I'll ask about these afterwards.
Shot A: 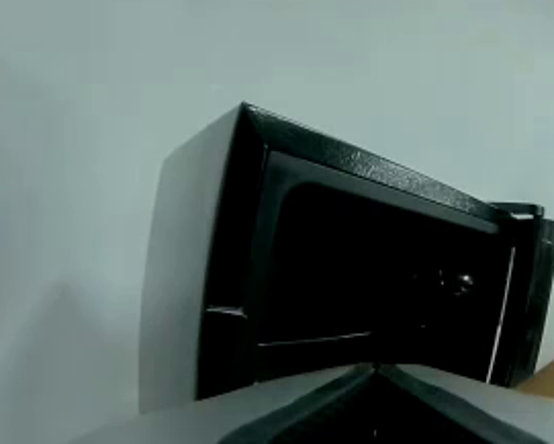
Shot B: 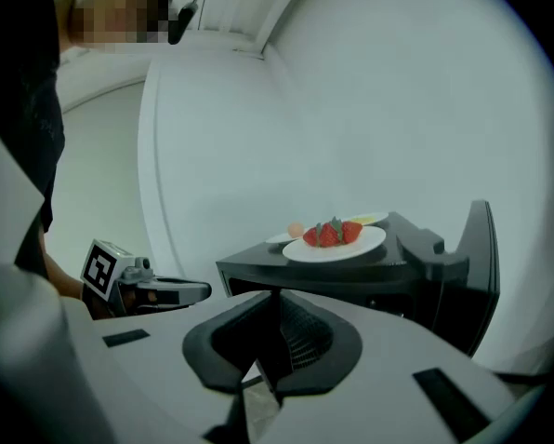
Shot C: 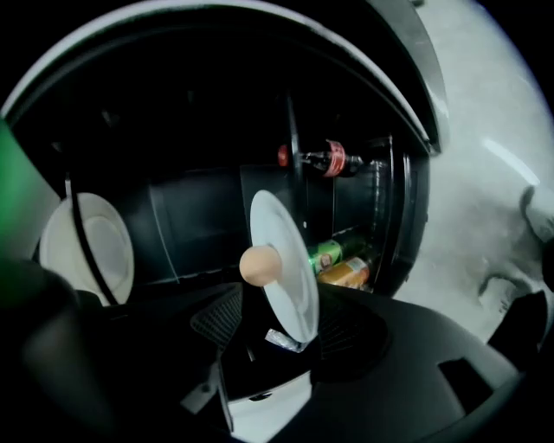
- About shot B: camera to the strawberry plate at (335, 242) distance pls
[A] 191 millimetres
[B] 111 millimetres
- [A]
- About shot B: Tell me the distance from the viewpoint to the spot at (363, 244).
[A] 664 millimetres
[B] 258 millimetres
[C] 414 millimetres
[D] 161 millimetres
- [D]
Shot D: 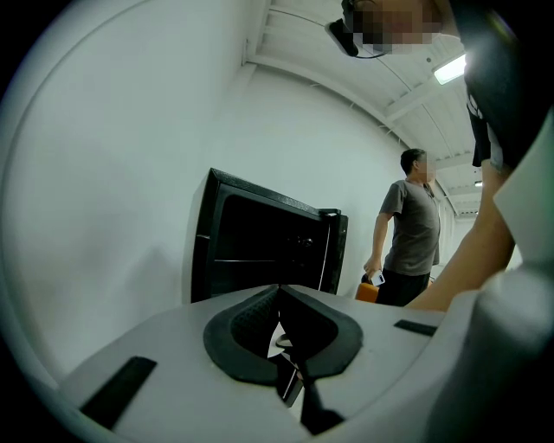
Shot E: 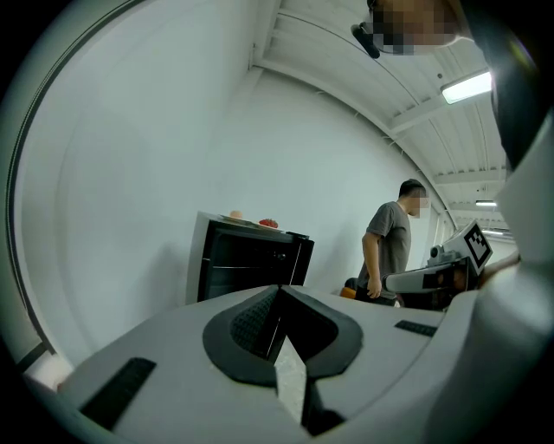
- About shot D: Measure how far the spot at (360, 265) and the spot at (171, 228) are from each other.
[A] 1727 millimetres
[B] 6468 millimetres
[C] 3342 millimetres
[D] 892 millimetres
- [A]
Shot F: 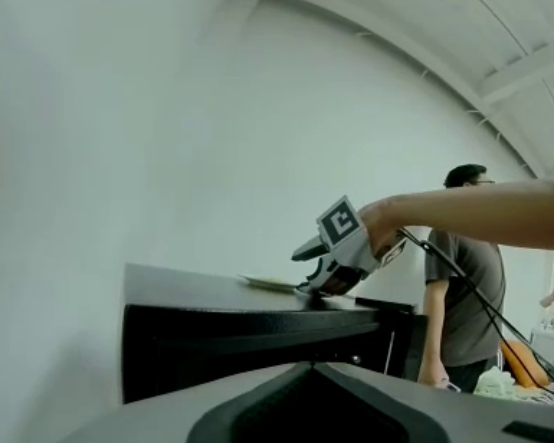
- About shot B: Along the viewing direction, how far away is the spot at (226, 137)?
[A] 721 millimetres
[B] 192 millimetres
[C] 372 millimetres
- [A]
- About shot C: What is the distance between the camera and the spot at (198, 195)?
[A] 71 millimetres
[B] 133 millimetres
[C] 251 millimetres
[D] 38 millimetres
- [C]
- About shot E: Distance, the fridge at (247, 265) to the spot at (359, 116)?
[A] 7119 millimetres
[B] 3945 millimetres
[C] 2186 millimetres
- [C]
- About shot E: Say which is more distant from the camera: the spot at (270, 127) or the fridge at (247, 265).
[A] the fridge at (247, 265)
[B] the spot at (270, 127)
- [B]
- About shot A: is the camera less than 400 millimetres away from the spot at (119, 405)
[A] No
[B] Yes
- [A]
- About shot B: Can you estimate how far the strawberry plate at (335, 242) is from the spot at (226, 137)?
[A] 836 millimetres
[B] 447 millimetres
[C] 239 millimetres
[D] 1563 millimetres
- [A]
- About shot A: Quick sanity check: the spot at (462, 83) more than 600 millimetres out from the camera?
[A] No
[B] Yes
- [B]
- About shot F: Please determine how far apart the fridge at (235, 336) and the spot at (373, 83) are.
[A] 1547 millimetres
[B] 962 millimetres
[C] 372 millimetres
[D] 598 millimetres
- [A]
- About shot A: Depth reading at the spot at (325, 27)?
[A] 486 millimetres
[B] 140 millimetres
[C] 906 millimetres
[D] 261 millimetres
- [C]
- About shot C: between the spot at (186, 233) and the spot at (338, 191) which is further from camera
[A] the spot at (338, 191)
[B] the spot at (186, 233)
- [A]
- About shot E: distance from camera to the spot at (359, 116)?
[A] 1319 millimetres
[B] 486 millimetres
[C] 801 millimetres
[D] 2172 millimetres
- [A]
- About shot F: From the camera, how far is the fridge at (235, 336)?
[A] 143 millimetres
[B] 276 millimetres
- [A]
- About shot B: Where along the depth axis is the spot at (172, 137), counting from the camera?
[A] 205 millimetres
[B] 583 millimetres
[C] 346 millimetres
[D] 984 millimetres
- [B]
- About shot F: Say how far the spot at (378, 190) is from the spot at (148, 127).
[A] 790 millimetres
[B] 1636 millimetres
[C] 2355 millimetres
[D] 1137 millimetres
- [D]
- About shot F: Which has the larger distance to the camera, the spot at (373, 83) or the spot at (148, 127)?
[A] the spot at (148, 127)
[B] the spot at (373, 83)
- [B]
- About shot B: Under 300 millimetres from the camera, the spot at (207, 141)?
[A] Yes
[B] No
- [B]
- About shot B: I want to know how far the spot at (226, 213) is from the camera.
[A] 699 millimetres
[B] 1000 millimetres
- [A]
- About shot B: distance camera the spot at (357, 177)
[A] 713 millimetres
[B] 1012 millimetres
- [A]
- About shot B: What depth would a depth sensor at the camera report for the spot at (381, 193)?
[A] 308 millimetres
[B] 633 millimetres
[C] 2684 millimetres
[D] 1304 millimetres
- [B]
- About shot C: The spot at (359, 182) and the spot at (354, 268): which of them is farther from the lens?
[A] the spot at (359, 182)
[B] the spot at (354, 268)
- [A]
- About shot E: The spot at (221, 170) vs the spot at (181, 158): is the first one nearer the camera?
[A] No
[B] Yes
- [A]
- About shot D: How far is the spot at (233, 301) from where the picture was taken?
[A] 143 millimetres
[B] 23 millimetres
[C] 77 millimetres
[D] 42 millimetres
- [C]
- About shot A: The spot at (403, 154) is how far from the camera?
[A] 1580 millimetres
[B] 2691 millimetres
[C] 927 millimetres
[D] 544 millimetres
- [C]
